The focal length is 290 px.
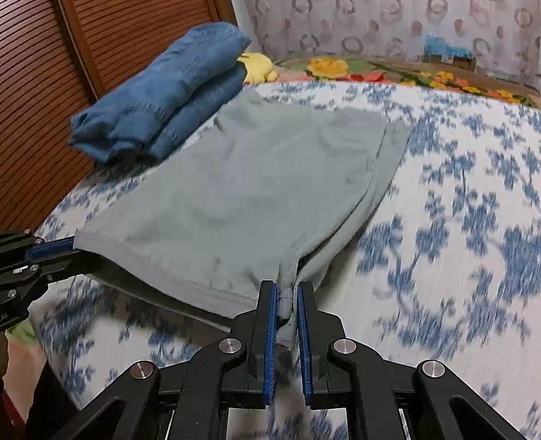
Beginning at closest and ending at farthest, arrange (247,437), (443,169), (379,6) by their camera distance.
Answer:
(247,437) < (443,169) < (379,6)

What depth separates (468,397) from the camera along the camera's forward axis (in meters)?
0.048

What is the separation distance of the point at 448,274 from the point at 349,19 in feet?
6.821

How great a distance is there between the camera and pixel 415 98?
32.7cm

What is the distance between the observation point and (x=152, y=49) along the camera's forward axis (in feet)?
2.903

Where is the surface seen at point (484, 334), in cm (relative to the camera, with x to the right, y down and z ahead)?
(12.6, 6.9, 12.8)

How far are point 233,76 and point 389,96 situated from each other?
0.248 m

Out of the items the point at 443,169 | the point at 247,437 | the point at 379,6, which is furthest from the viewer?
the point at 379,6

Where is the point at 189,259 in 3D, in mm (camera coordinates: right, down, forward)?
(-58, 28, 200)

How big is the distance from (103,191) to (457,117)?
1.498ft

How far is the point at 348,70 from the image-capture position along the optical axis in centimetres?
117.3

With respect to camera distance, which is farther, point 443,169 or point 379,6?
point 379,6

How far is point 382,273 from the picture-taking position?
6.95 inches

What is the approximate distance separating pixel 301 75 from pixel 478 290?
4.029 feet

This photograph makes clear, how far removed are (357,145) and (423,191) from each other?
73 millimetres

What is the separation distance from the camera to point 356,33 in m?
1.669

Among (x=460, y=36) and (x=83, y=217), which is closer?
(x=83, y=217)

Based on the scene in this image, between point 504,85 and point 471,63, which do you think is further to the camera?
point 471,63

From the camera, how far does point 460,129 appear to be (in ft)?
0.868

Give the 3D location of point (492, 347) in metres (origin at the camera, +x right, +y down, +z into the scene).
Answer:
(0.128, 0.075, 0.120)

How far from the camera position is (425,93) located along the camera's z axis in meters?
0.333

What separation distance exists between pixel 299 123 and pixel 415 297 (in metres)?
0.216

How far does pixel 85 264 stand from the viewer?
173 millimetres
